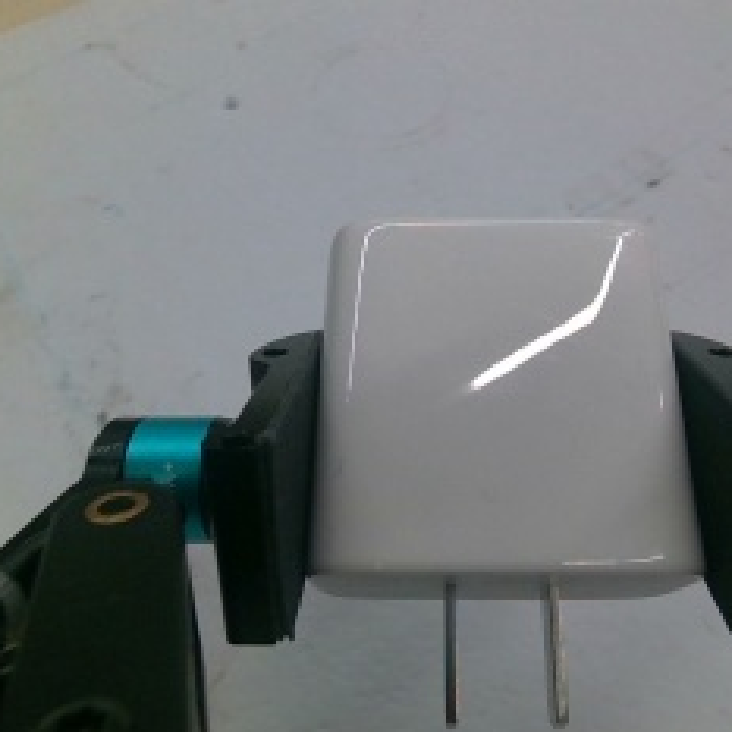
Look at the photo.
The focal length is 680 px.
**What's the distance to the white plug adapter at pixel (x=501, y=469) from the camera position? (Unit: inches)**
Its depth is about 3.6 in.

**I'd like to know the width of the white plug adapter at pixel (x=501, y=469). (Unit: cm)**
Somewhere near 5.1 cm.

